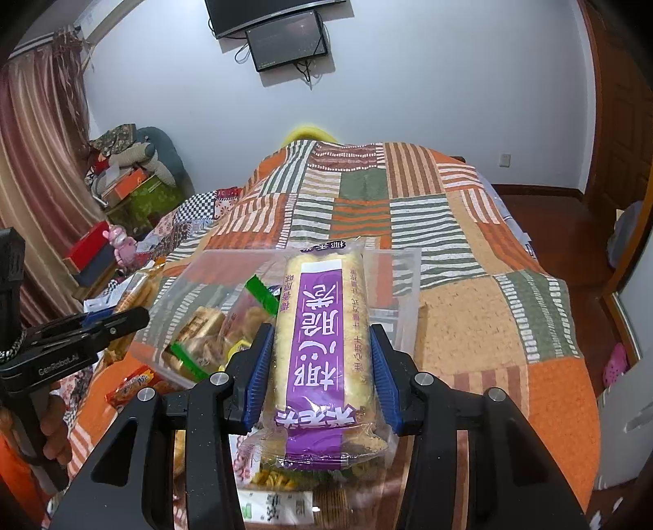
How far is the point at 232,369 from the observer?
3.24 inches

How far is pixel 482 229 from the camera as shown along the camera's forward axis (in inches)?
14.00

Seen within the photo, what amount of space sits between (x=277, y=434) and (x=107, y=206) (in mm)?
1825

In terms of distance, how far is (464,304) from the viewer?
223 mm

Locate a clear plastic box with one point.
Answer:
[196,277]

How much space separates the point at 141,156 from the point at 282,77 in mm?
1013

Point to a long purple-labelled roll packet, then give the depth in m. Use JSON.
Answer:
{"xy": [323, 338], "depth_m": 0.101}

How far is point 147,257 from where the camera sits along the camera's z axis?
850 millimetres

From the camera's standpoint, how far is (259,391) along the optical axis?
81 millimetres

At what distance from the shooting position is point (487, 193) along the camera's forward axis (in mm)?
427

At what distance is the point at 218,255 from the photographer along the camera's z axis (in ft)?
0.92

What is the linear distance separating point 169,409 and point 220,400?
0.064 ft

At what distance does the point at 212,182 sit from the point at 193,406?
1.81m

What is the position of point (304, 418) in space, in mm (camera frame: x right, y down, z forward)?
(-6, 56, 84)

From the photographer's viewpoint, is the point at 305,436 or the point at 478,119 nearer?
the point at 305,436

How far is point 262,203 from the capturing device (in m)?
0.54

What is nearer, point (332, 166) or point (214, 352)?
point (214, 352)

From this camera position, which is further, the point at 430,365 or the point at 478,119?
the point at 478,119

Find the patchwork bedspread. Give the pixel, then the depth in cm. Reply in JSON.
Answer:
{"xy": [469, 294], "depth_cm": 23.3}

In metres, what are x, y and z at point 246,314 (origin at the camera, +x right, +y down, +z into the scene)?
(-0.053, 0.032, 0.178)
